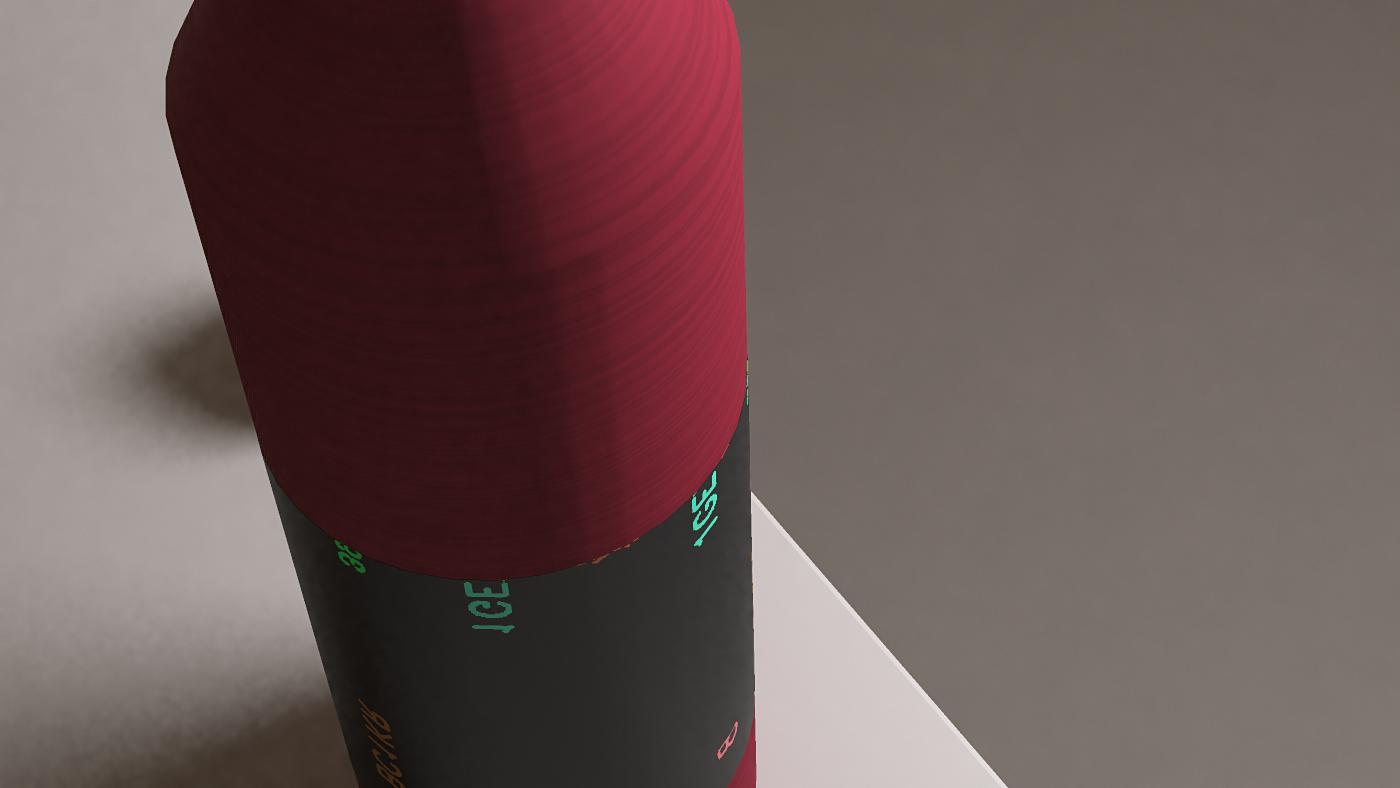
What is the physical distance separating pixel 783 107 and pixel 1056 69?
17.9 centimetres

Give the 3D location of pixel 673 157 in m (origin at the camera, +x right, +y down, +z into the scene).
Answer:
(-0.004, -0.034, 0.367)

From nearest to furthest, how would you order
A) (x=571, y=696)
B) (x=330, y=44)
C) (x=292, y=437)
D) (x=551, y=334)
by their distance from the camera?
1. (x=330, y=44)
2. (x=551, y=334)
3. (x=292, y=437)
4. (x=571, y=696)

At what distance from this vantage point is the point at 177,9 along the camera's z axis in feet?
2.378

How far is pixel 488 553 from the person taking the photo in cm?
41.5

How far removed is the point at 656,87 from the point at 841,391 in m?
1.117

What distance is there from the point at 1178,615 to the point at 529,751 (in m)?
0.958

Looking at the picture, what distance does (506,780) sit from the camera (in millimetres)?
478

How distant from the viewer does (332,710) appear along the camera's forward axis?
585 mm

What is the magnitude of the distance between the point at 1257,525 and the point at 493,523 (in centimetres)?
106.3

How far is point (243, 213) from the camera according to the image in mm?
365

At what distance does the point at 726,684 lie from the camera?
0.494m

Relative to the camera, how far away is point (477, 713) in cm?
45.8

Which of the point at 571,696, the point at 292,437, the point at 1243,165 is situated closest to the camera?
the point at 292,437

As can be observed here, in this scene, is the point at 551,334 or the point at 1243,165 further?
the point at 1243,165

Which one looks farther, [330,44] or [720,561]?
[720,561]

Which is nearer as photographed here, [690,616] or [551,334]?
[551,334]

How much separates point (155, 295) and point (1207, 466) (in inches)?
35.05

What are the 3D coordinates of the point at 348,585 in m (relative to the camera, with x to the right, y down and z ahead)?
(-0.061, 0.033, 0.439)

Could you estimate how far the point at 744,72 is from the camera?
163.2cm

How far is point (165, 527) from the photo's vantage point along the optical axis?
0.617 meters

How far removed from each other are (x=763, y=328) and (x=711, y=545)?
105.9 cm

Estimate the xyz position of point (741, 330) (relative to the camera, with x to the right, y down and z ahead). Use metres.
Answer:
(0.007, -0.011, 0.426)
